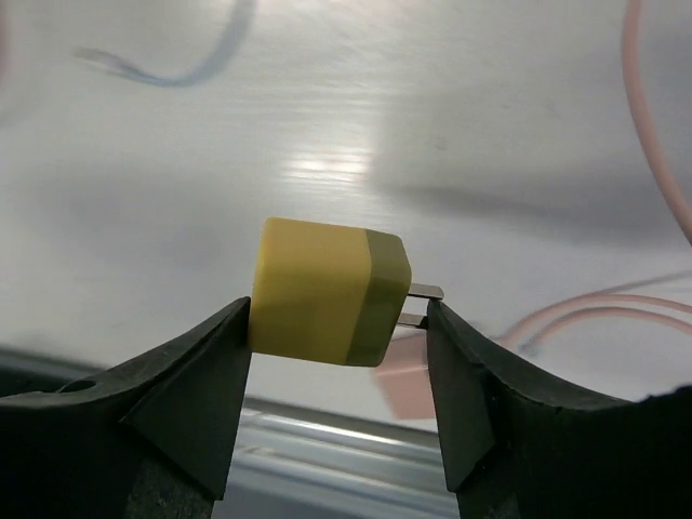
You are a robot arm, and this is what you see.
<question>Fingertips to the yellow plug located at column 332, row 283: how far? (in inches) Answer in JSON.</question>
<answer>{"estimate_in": 1.2}</answer>
